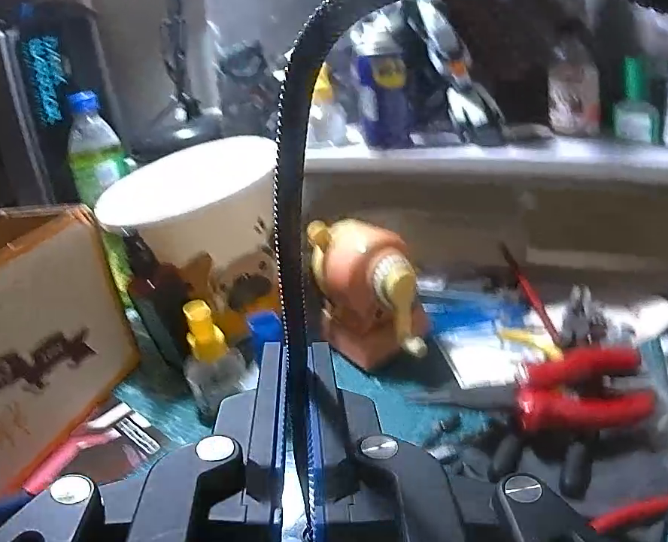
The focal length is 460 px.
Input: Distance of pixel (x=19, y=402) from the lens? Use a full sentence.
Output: The estimated depth of pixel (x=19, y=402) from the camera is 26.8 cm.
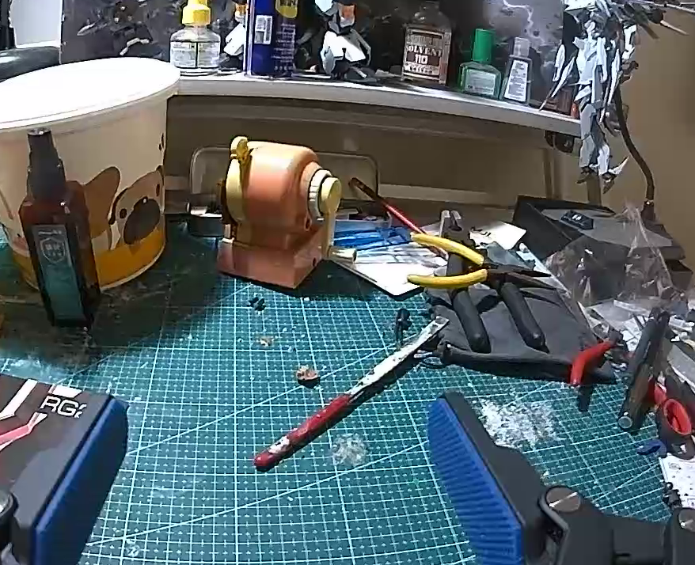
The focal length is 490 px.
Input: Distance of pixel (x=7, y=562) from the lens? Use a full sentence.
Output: The estimated depth of pixel (x=7, y=562) from the camera is 5.4 cm.
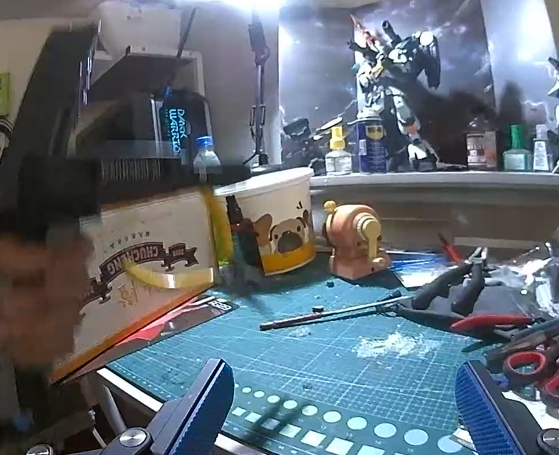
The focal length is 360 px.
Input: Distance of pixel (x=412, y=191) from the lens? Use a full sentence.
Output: The estimated depth of pixel (x=412, y=191) from the camera is 63.0 cm.
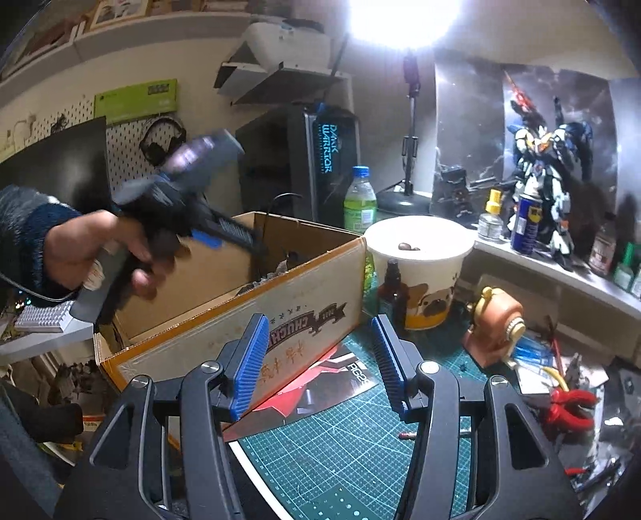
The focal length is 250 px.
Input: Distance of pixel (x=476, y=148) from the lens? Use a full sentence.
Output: The estimated depth of pixel (x=476, y=148) from the camera is 39.4 cm.
